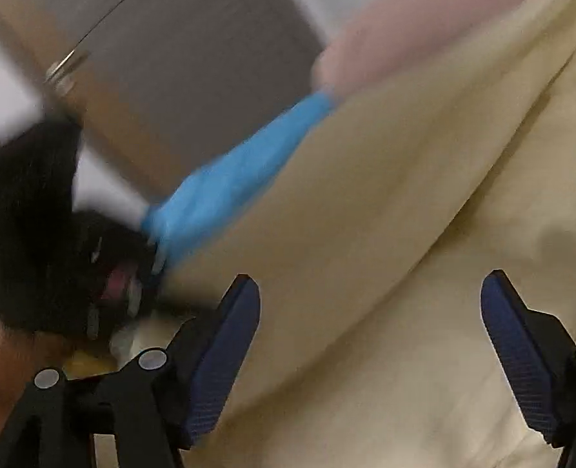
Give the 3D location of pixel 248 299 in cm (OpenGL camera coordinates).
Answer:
(-1.1, -1.8, -11.0)

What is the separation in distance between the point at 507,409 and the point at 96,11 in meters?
1.447

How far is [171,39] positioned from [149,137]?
359 millimetres

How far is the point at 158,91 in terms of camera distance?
1276 millimetres

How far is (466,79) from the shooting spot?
171 mm

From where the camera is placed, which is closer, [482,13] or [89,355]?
[89,355]

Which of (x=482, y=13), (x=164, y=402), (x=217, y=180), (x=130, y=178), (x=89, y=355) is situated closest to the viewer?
(x=164, y=402)

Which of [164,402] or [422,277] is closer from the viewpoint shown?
[164,402]

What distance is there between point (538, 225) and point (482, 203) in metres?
0.032

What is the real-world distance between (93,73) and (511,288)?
142.9 cm

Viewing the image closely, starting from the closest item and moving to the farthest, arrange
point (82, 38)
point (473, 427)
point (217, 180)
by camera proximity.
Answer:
point (473, 427) < point (217, 180) < point (82, 38)

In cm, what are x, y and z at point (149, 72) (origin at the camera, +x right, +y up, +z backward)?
(-49.1, 52.1, -123.2)

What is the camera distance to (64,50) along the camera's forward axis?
1131 mm

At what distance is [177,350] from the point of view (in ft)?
0.288

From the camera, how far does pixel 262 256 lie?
0.206 metres

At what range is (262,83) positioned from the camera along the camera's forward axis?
4.440 feet

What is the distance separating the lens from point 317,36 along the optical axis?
1.296 meters

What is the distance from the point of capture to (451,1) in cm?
30.5

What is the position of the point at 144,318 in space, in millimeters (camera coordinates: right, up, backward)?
(-73, -43, -190)

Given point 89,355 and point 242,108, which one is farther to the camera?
point 242,108

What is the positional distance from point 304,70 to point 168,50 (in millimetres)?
496

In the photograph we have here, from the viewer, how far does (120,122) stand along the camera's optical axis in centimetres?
131.1

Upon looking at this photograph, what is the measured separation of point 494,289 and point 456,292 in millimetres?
80
